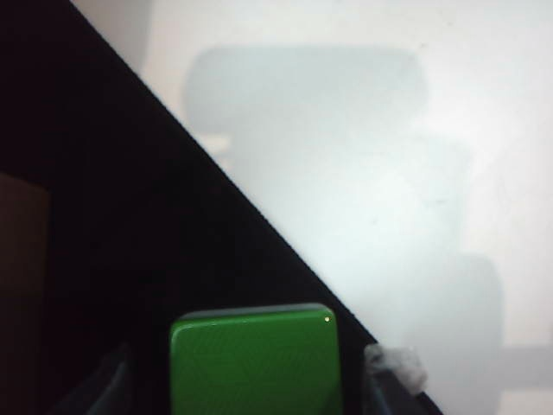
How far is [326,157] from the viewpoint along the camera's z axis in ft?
0.438

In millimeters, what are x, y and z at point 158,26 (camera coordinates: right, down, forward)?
(-43, -63, 135)

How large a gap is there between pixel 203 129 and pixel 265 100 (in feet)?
0.077

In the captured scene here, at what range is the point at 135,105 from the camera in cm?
13.0

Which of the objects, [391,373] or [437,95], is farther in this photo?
[437,95]

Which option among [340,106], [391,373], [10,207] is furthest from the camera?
[340,106]

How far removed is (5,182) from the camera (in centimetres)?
11.7

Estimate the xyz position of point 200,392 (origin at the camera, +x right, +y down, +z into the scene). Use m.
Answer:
(-0.020, 0.045, 0.097)

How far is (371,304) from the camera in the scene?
12.8 centimetres

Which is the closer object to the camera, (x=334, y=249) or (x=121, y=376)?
(x=121, y=376)

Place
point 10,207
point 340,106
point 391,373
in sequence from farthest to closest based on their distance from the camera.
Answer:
point 340,106, point 10,207, point 391,373

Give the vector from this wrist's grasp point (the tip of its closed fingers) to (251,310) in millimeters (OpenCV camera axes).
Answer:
(0, -10, 12)

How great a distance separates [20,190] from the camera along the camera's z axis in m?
0.120

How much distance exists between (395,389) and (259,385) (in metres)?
0.033

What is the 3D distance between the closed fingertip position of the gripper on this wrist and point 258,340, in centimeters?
0.7

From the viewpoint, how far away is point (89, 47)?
0.433 ft

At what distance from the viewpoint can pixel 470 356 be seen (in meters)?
0.128

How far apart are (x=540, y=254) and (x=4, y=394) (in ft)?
0.558

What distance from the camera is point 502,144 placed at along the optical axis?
0.453 feet

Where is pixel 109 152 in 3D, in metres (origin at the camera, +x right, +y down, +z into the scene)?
(-0.057, -0.018, 0.128)

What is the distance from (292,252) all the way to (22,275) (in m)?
0.080

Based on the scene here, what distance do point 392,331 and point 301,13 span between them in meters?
0.113

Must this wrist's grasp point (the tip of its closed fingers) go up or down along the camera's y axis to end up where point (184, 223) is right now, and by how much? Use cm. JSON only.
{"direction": "up", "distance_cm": 3.3}

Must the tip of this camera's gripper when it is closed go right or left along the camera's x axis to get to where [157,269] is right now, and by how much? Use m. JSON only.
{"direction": "left", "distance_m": 0.031}

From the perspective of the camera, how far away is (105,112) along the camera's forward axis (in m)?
0.129

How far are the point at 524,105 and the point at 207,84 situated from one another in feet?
0.366

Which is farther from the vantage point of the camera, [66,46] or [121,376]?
[66,46]
